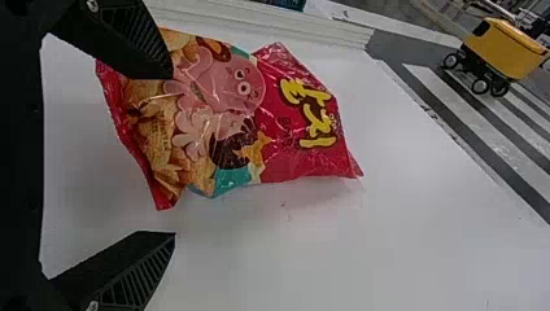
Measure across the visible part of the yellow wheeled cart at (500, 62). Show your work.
Physical size ≈ 74.2 cm
Opposite edges: (472, 34), (516, 79)
Size in pixels = √((516 - 472)² + (79 - 34)²) = 63 px
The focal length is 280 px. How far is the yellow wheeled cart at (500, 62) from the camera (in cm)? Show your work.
Distance from the camera = focal length · physical size / size in pixels = 280 · 74.2 / 63 = 329.8 cm
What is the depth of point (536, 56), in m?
3.170
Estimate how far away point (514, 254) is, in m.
0.334
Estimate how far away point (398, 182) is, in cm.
34.4
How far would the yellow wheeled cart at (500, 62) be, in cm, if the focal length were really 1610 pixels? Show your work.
Distance from the camera = focal length · physical size / size in pixels = 1610 · 74.2 / 63 = 1896.2 cm
